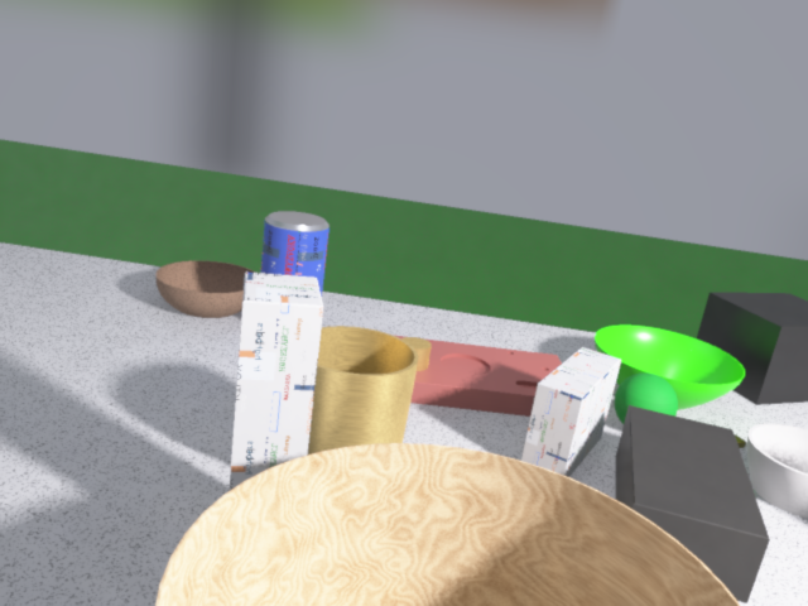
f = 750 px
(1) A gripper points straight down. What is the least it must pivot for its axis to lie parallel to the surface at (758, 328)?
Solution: about 0 degrees
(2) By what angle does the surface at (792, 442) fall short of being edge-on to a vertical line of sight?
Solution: about 16 degrees
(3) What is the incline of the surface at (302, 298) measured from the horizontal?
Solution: about 1 degree
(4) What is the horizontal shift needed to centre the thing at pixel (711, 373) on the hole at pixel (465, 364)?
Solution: about 8.3 in
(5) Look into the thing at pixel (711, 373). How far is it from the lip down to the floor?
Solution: about 1.6 in
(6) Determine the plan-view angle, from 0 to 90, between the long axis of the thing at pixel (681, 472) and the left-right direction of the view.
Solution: about 75 degrees
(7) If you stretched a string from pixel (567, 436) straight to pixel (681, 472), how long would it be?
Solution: about 3.3 in
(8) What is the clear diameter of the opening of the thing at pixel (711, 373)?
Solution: about 5.8 in
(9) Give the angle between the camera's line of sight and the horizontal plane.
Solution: about 19 degrees
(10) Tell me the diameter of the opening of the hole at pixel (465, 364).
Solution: about 2.0 in
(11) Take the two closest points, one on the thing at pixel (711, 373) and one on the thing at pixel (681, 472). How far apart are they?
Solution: about 3.5 in
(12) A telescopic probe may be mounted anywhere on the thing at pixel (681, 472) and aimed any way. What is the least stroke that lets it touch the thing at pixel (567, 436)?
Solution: about 0.8 in
